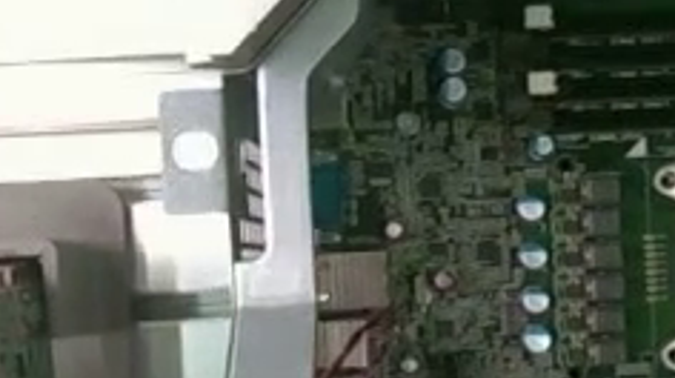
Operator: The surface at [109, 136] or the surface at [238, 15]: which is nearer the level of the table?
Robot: surface at [109, 136]
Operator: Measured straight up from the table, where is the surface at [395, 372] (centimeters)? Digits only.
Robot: 2.0
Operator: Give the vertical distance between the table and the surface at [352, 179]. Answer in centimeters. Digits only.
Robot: 1.7
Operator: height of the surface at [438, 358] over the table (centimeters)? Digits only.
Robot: 1.9
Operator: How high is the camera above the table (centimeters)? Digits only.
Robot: 37.6
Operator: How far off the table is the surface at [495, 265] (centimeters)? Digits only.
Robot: 1.7
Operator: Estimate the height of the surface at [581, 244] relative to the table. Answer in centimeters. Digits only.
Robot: 1.7
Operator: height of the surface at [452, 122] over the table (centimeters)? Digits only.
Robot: 1.7
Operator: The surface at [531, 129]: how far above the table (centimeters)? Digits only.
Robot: 2.1
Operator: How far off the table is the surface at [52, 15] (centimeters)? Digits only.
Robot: 0.0
